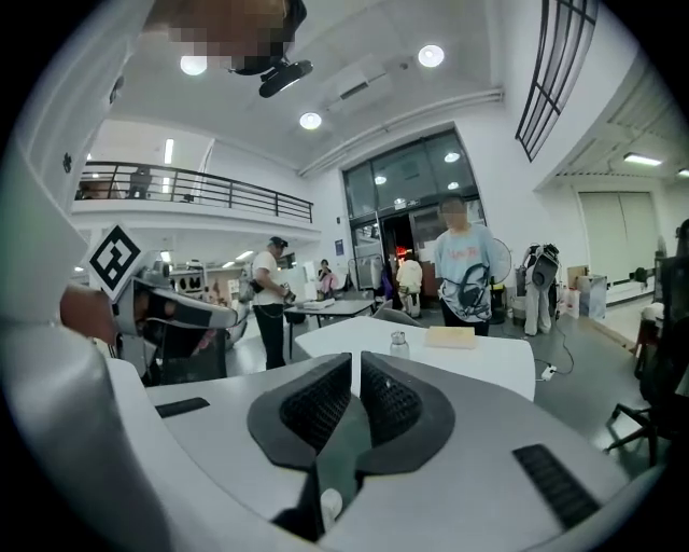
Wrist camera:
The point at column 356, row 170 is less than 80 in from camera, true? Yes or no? No
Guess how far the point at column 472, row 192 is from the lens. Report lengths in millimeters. 2956 mm
